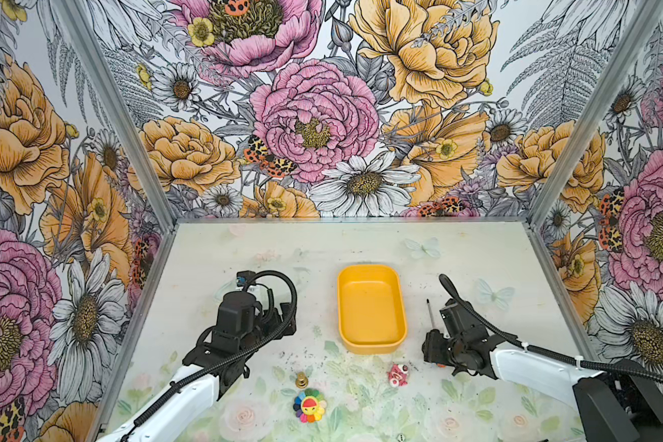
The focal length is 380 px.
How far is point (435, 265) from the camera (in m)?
1.134
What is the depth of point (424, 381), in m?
0.904
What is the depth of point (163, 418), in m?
0.492
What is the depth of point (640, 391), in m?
0.465
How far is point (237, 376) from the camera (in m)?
0.639
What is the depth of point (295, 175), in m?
1.146
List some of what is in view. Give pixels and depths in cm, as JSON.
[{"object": "pink red small toy", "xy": [397, 374], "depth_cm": 86.4}, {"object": "rainbow flower toy", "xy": [309, 404], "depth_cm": 85.1}]
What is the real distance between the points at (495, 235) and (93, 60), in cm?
116.9
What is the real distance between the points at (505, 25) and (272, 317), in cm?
80.1
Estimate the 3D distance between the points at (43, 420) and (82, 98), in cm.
67.7
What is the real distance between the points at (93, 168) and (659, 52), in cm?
126.2
